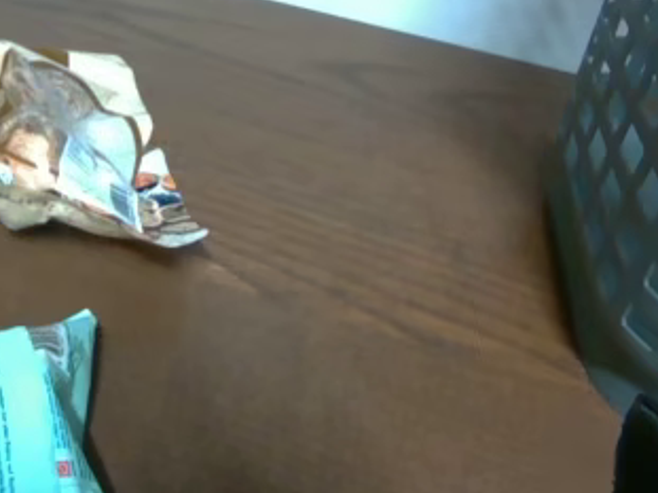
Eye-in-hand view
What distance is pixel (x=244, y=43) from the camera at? 52.7 cm
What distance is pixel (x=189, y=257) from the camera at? 34.0 cm
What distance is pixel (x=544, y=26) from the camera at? 59.8 cm
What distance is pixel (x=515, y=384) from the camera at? 33.4 cm
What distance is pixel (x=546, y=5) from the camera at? 58.6 cm
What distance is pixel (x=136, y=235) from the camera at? 30.8 cm
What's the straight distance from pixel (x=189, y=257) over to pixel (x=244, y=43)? 25.0 cm
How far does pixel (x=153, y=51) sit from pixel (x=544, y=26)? 32.8 cm
